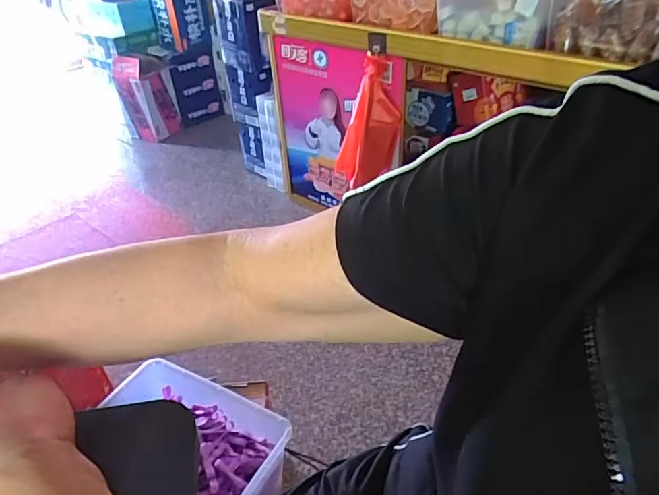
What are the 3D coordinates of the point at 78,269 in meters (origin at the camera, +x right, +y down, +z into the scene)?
(-0.163, 0.014, 0.311)

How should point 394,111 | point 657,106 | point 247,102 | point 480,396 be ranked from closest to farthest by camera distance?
point 657,106 < point 480,396 < point 394,111 < point 247,102

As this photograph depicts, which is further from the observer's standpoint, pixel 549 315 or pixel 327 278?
pixel 327 278

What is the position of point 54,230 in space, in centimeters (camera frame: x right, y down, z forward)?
(-118.3, -7.1, 206.1)

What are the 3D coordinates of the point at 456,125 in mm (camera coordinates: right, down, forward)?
(593, -571, 2230)

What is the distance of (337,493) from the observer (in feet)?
1.426

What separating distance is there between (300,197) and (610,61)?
50.48 inches

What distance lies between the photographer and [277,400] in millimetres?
1222

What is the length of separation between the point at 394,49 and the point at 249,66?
85.4cm

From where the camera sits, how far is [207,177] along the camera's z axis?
2323 mm

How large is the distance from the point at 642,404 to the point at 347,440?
107.0 centimetres

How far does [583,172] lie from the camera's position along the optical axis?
0.192m

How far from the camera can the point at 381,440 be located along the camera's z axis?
3.735 ft

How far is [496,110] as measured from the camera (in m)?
2.187

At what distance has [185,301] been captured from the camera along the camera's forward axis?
0.321m

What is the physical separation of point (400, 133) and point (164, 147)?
1.642 m

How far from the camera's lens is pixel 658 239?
0.591 feet

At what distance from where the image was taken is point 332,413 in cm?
121.8

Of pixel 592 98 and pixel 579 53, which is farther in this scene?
pixel 579 53

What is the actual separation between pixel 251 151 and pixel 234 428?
1.720 meters

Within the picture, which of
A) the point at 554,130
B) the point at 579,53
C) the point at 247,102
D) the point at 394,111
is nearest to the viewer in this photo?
the point at 554,130

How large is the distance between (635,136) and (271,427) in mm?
655

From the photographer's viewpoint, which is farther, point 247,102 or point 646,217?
point 247,102
